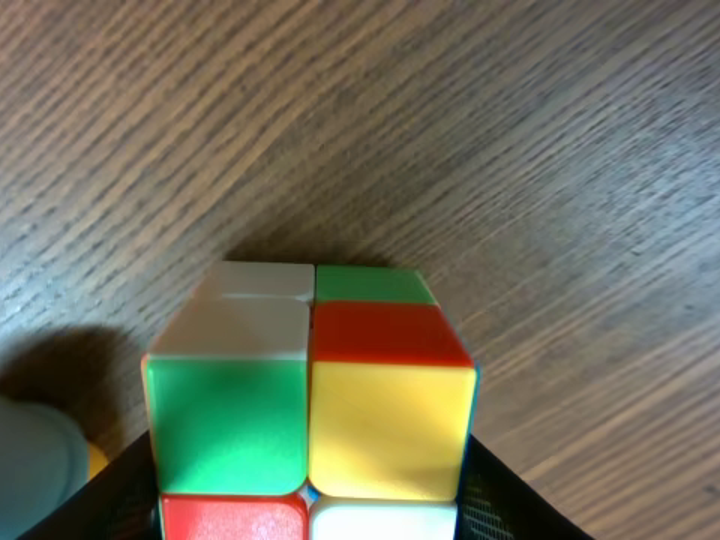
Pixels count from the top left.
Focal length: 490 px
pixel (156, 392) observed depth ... 7 cm
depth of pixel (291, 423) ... 7 cm
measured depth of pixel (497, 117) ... 11 cm
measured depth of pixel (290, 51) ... 10 cm
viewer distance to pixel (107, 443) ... 13 cm
